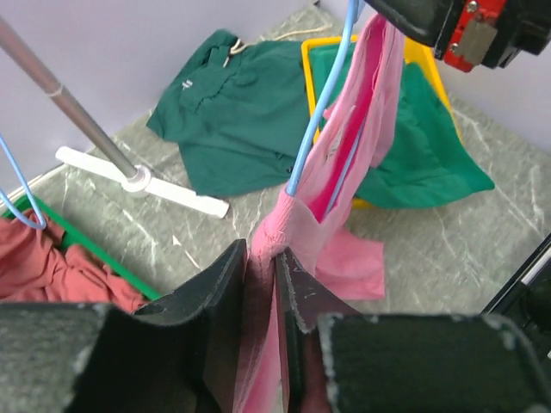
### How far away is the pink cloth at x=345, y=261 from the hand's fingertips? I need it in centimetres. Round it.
approx 39 cm

